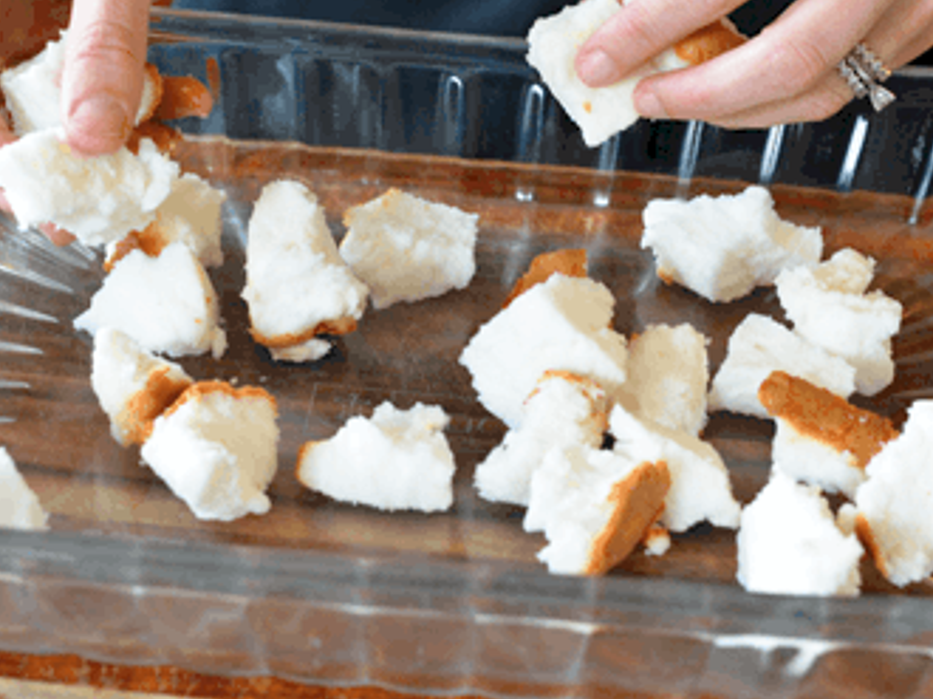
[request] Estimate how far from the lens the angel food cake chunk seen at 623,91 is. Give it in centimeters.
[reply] About 55.3 centimeters.
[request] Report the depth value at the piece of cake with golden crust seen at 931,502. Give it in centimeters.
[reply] 52.2 centimeters or so.
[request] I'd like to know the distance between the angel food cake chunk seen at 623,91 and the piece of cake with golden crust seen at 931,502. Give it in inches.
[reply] About 4.9 inches apart.
